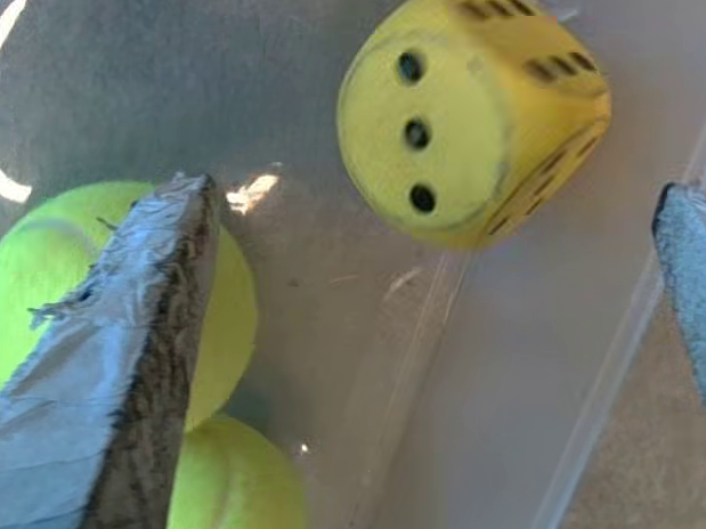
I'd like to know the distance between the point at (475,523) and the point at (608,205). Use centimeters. approximately 13.3cm
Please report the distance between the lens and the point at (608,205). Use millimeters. approximately 261mm
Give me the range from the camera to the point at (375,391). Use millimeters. approximately 258mm
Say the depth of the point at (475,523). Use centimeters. approximately 29.0cm
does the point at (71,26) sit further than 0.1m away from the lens yes
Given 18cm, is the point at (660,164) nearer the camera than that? no
